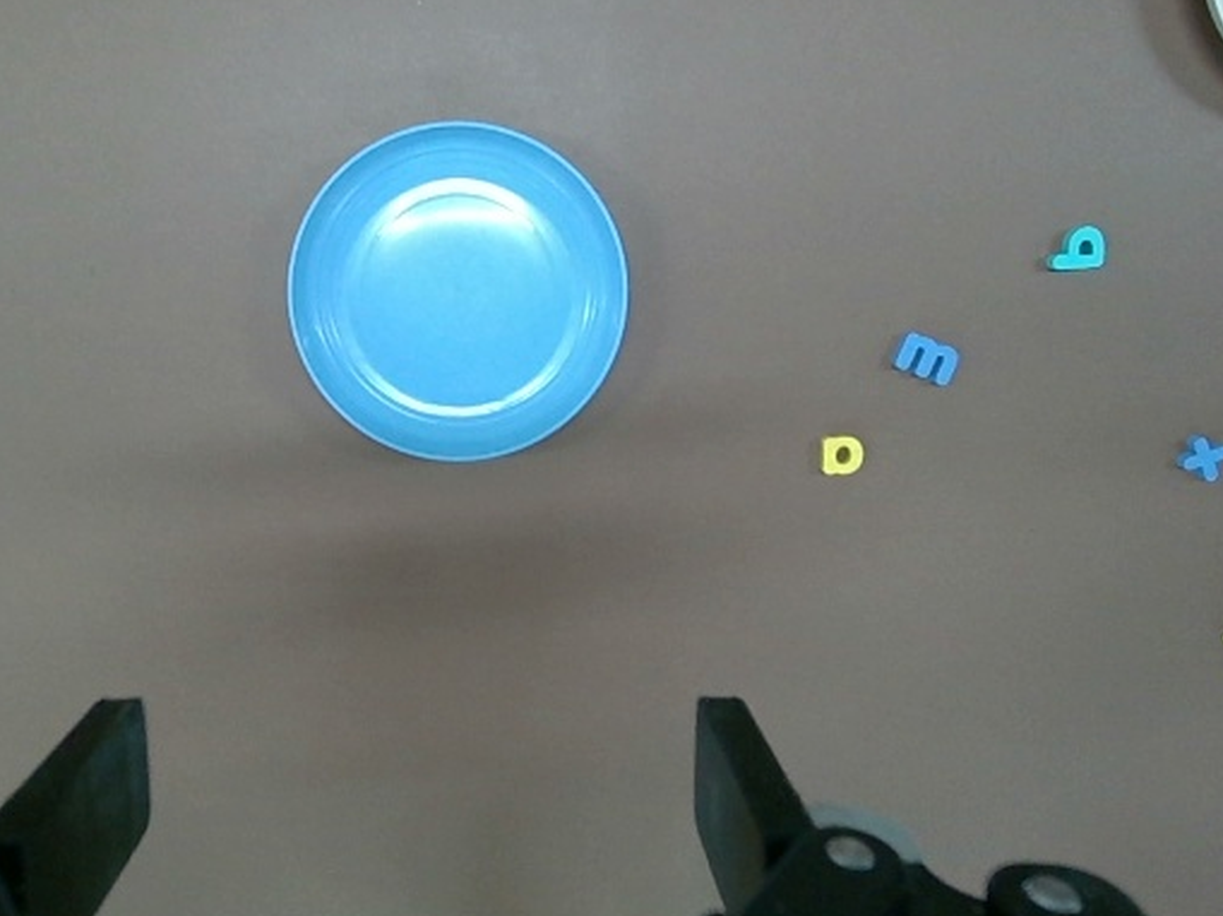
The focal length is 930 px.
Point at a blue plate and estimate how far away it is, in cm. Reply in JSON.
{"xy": [457, 265], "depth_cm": 55.6}
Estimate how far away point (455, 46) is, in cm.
54.6
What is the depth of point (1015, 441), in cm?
58.3
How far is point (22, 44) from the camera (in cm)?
54.0
